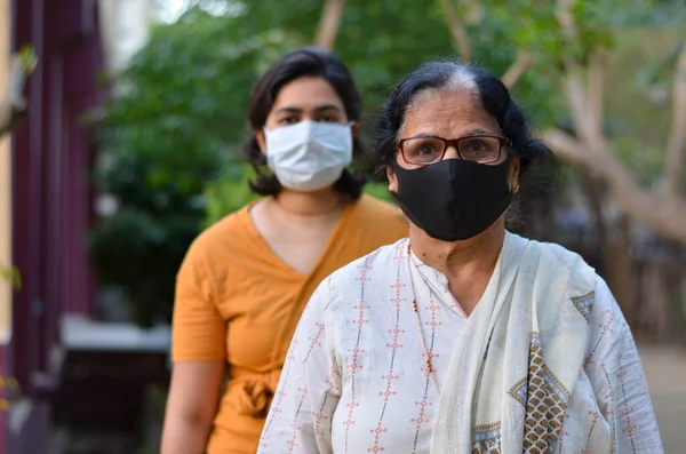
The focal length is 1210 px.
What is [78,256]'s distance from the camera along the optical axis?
17.9 m

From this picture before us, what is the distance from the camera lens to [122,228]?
10680 millimetres

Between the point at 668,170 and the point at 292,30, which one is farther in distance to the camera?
the point at 668,170

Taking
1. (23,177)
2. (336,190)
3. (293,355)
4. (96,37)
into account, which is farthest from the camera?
(96,37)

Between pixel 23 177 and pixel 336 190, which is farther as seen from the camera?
pixel 23 177

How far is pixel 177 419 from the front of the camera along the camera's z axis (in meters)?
3.29

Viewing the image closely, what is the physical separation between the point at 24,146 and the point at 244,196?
88.2 inches

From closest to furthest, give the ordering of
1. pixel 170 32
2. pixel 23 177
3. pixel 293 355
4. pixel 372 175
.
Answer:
1. pixel 293 355
2. pixel 372 175
3. pixel 23 177
4. pixel 170 32

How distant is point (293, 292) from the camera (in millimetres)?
3264

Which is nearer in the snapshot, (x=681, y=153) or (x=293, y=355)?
(x=293, y=355)

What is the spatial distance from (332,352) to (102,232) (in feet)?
28.9

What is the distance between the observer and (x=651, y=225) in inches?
388

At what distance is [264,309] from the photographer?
3.24m

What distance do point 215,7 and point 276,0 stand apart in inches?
31.2

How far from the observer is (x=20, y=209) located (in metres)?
7.84

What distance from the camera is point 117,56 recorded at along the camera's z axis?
1019 inches

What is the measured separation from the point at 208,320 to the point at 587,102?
8.11 m

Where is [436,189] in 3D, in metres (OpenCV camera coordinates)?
(0.19, -0.07, 2.40)

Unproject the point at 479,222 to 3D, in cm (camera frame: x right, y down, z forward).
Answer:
(27, -1, 241)

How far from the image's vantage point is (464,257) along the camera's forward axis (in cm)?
246

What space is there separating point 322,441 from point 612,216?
24.0 metres

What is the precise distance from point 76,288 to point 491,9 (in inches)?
443

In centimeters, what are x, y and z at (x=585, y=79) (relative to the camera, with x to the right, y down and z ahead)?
(273, -166, 1355)
